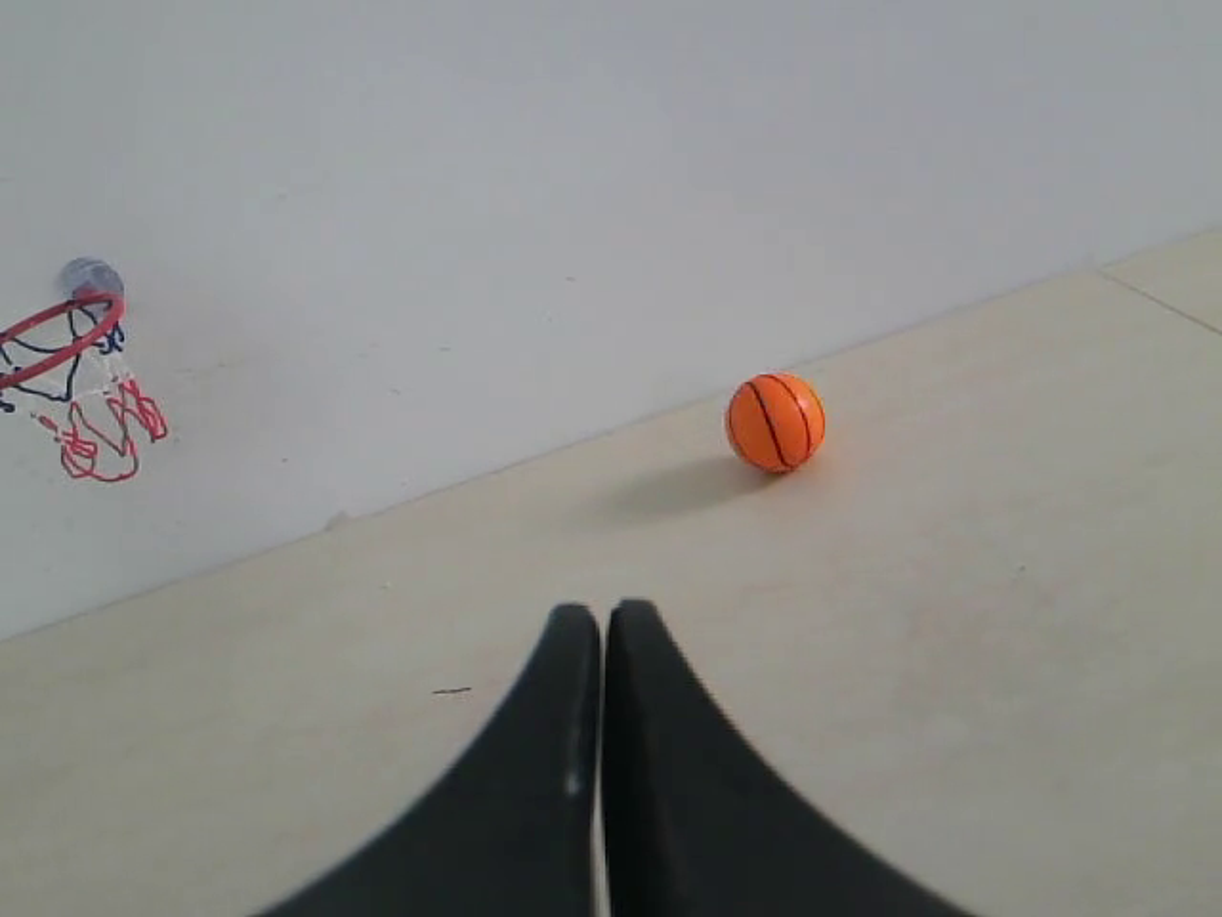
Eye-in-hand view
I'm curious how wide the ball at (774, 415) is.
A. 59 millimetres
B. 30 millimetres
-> A.
